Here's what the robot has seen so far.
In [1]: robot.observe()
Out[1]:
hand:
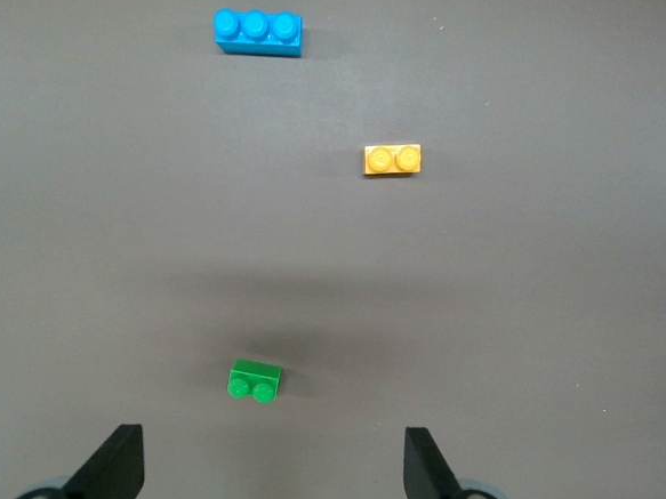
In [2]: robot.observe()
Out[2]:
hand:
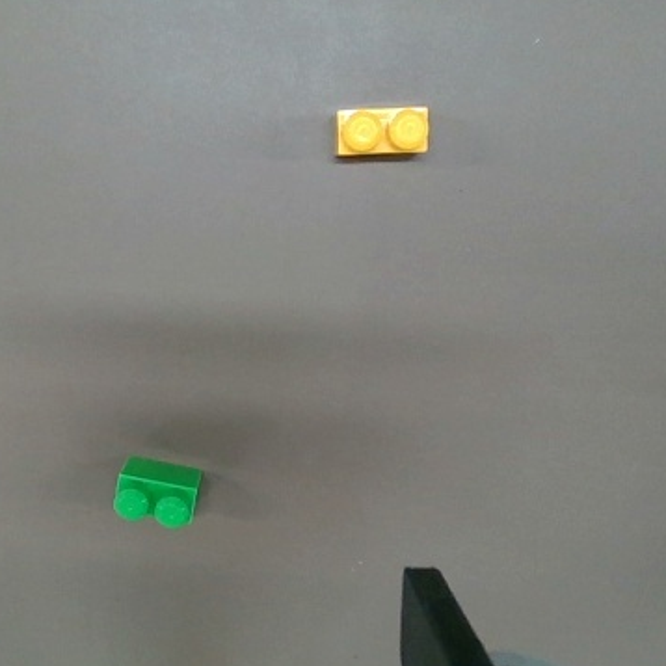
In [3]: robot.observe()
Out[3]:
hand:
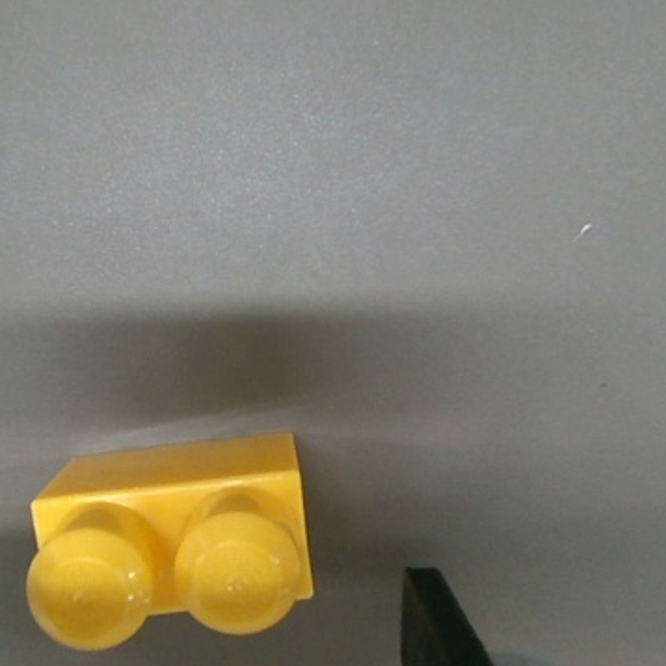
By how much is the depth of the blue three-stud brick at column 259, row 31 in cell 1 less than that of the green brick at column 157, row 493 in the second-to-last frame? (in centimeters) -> 9.2 cm.
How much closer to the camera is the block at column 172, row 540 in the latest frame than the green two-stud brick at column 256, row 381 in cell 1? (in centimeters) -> 39.4 cm.
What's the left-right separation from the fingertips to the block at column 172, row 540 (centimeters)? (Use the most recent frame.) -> Left: 0.5 cm.
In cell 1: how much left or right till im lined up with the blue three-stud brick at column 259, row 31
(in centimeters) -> Left: 3.7 cm.
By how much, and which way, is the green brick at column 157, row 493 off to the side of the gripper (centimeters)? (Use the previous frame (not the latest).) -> Left: 5.3 cm.
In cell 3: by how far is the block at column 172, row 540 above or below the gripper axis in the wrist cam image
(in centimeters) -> Up: 0.9 cm.
